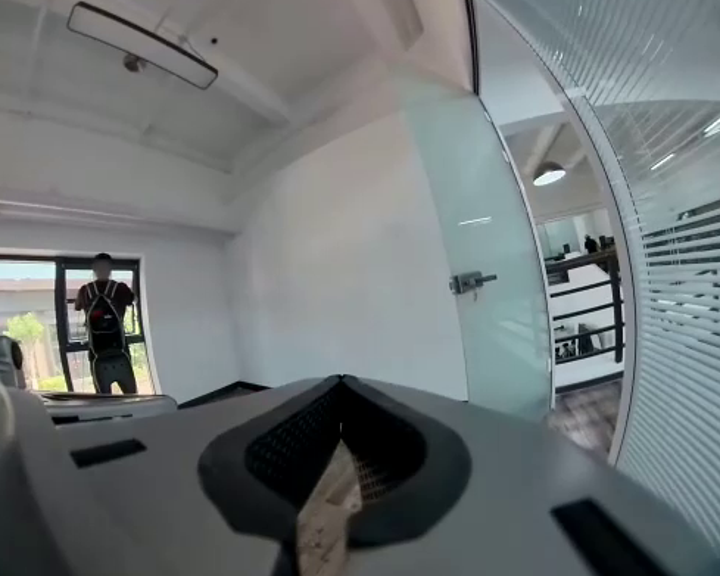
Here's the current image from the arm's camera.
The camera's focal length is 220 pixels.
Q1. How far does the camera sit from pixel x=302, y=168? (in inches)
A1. 77.7

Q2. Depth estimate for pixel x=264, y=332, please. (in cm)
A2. 237.3

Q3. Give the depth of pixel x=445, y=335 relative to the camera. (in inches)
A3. 61.7

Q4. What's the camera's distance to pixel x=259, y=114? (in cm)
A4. 200.0

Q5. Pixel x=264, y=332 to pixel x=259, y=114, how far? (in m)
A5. 2.575

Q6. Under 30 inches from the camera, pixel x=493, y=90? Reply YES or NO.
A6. NO

